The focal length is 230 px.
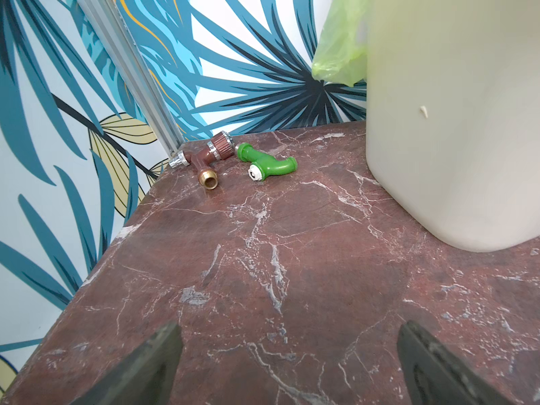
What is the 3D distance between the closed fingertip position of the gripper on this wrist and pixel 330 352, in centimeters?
10.0

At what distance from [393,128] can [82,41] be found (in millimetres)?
439

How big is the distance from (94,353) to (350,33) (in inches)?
12.53

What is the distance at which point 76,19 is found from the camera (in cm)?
34.5

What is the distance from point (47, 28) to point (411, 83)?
16.96 inches

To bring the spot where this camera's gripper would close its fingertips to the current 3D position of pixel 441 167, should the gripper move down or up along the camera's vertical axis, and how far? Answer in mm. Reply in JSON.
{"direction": "up", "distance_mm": 75}

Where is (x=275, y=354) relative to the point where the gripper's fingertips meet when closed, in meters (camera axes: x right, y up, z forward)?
(-0.004, -0.060, 0.082)

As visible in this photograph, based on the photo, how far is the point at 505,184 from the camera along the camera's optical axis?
0.438 feet

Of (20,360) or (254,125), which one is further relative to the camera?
(254,125)

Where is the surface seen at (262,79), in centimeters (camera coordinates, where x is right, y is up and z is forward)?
(-1.1, 20.0, 39.8)

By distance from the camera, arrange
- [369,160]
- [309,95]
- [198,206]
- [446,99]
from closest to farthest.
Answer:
[446,99], [369,160], [198,206], [309,95]

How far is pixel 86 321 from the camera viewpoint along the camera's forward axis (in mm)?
240

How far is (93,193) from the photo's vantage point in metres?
0.356

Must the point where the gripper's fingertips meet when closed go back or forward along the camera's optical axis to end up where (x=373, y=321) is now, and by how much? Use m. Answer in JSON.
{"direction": "forward", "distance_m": 0.079}

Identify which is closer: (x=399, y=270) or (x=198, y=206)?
(x=399, y=270)

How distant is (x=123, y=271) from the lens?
0.272 metres

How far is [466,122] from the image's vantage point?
13.1 centimetres

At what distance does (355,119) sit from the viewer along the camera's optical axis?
41.5cm

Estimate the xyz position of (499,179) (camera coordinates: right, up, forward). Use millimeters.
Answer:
(148, 14, 134)

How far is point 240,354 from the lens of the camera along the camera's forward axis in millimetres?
183

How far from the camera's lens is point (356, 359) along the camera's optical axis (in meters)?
0.161

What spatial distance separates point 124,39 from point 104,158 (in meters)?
0.184

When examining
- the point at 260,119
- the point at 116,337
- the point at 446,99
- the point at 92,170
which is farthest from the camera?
the point at 260,119

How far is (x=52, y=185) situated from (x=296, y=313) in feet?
1.087

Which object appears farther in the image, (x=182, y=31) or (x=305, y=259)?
(x=182, y=31)

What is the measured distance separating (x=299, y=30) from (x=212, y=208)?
0.282 metres

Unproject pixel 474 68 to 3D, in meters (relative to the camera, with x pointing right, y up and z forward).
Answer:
(0.114, 0.070, 0.116)
